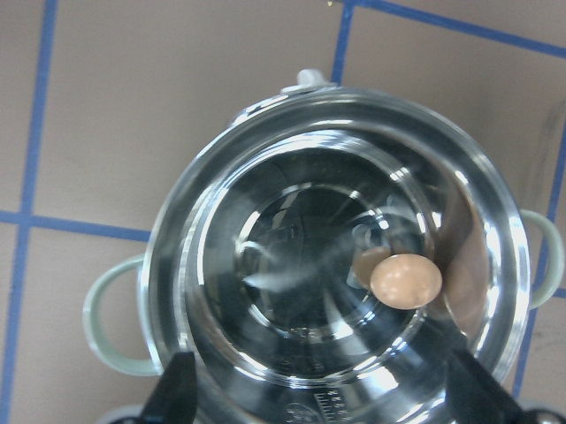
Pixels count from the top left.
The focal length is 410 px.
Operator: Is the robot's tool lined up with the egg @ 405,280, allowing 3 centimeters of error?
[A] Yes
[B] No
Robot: B
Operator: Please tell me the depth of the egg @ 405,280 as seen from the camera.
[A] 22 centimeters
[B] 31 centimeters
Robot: B
